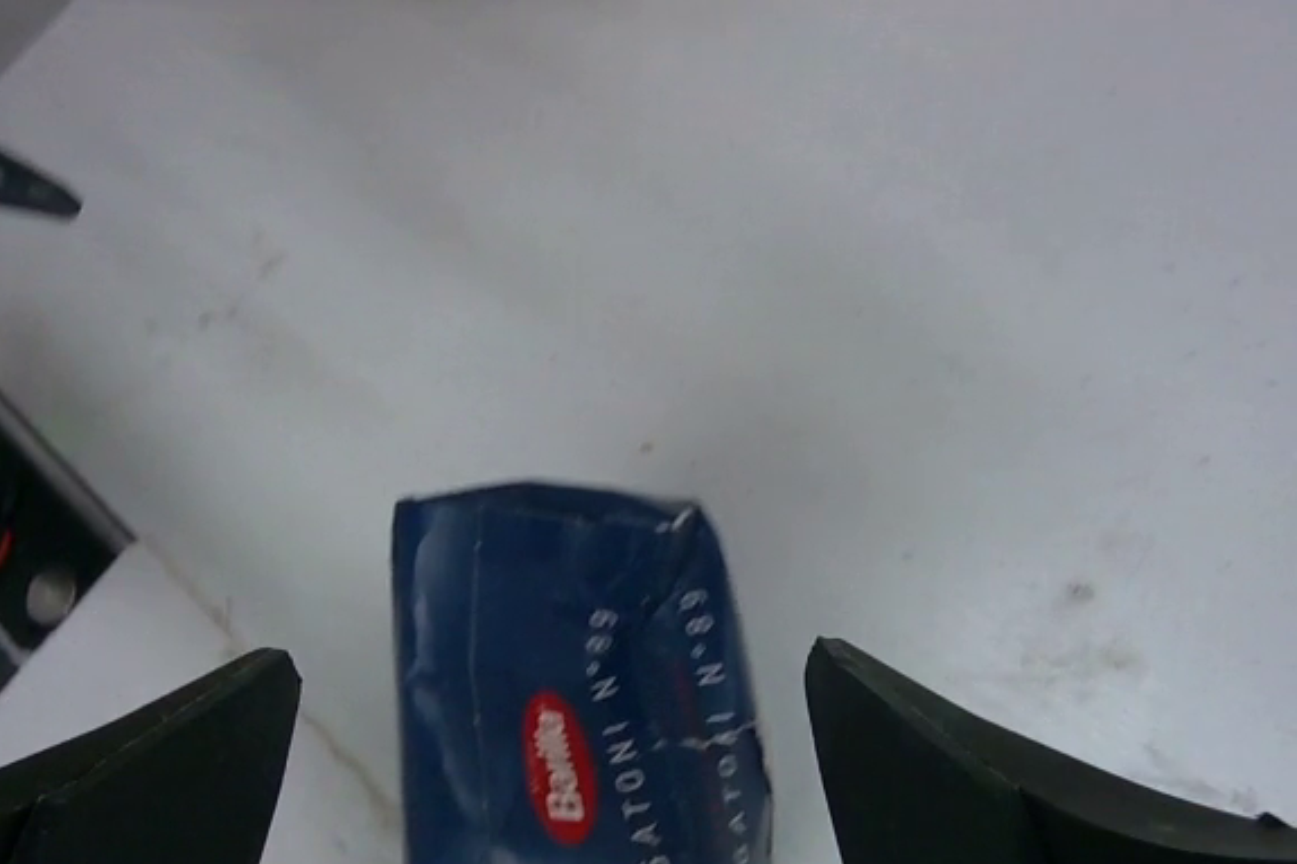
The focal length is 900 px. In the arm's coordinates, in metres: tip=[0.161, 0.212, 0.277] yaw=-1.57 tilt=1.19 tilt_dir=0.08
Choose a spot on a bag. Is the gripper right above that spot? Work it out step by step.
Bag: at (583, 765)
Where the gripper would land: (620, 714)
Gap right in the image ≈ -0.009 m
Gap up in the image ≈ -0.012 m
Image right, in the arm's axes = (cos(yaw), sin(yaw)) = (cos(-1.57), sin(-1.57)) = (0.001, -1.000)
Image up, in the arm's axes = (-sin(yaw), cos(yaw)) = (1.000, 0.001)
Move = gap right · image right + gap up · image up = -0.009 · (0.001, -1.000) + (-0.012) · (1.000, 0.001) = (-0.012, 0.009) m
Goal = tip + move = (0.161, 0.212) + (-0.012, 0.009) = (0.149, 0.221) m
Length of the move = √((-0.012)² + 0.009²) = 0.015 m
Lined up (within 0.02 m)? 0.015 < 0.02, so yes
